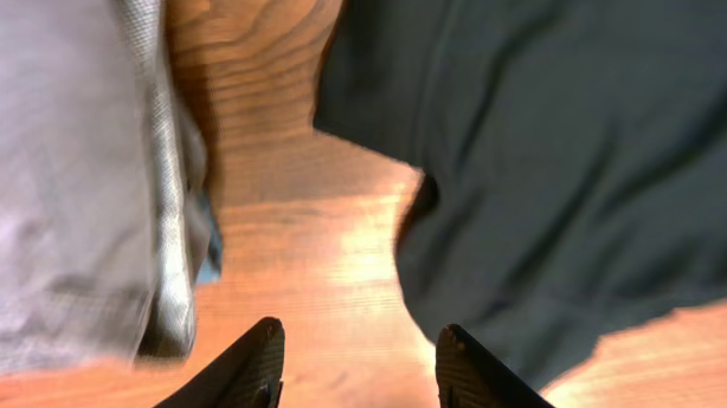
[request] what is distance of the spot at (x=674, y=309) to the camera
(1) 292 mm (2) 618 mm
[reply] (1)
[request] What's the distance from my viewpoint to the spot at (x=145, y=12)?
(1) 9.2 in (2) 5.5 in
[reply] (2)
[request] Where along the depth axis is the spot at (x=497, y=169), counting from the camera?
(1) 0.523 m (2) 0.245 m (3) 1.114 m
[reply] (2)
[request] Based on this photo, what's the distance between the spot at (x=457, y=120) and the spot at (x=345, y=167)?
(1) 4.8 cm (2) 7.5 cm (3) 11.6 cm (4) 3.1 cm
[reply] (2)
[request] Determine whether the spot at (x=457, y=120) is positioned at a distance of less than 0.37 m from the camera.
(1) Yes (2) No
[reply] (1)
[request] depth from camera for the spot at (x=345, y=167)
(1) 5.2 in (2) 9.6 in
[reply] (2)
